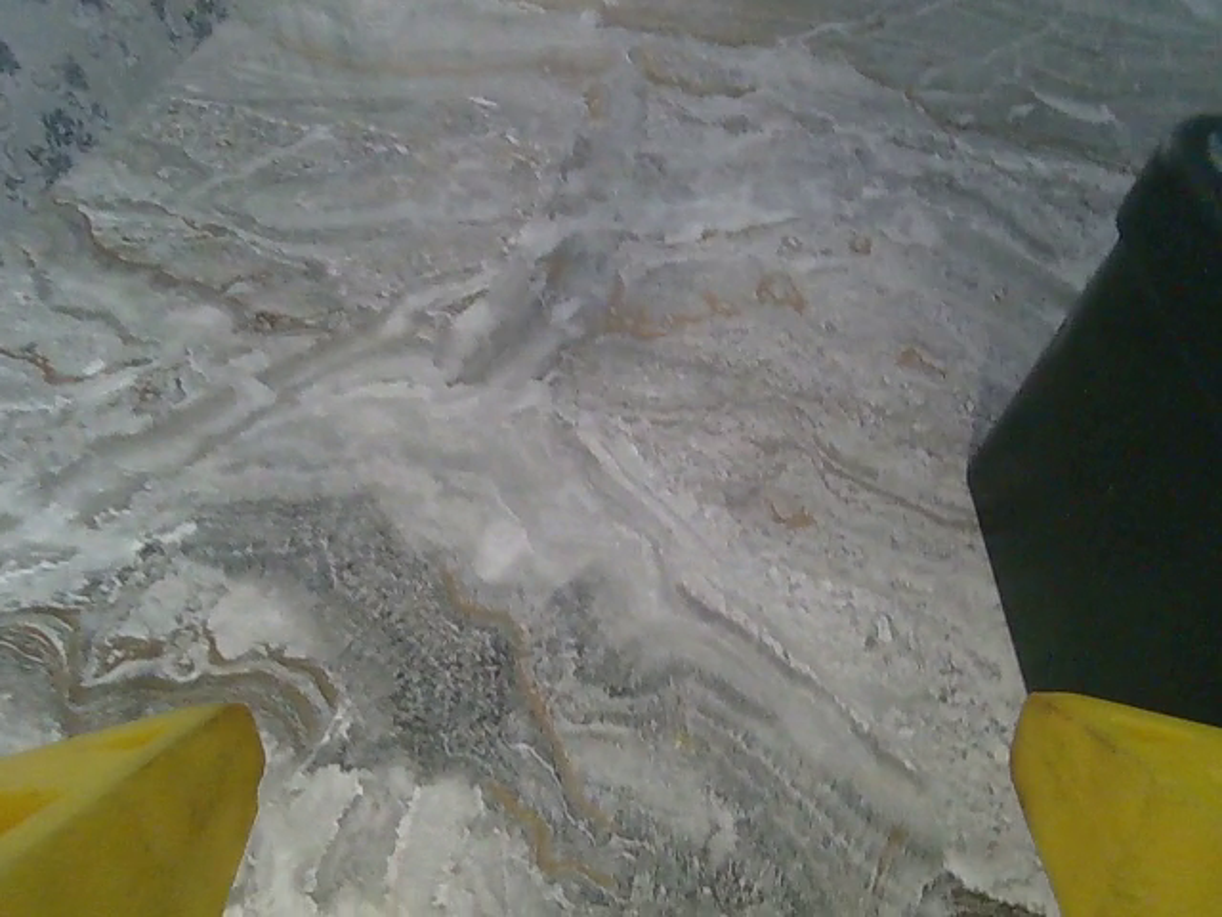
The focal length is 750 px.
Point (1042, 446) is 34 mm above the floor.
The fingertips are 51 mm off the floor.
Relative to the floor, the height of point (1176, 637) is 42 mm.
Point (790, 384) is 0 mm above the floor.
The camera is 147 mm above the floor.
